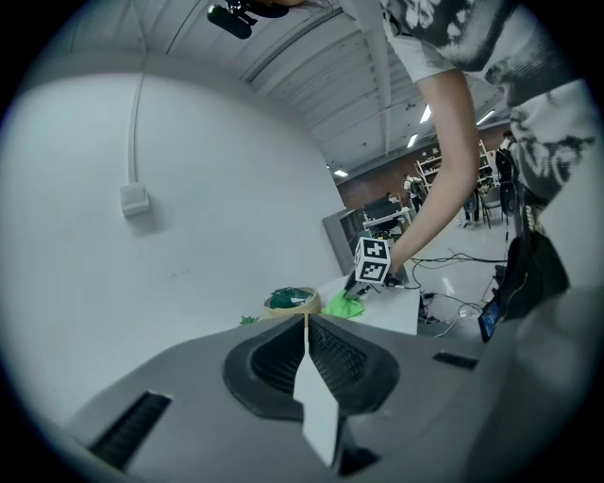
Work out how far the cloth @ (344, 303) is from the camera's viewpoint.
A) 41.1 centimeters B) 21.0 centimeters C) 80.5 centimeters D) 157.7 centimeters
A
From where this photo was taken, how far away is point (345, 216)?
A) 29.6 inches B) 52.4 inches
B
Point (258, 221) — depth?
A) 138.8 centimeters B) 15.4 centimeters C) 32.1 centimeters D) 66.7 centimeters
D
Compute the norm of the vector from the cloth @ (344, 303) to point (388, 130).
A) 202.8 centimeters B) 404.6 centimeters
B
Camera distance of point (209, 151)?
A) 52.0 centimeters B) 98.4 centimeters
A
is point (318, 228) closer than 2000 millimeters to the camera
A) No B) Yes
B
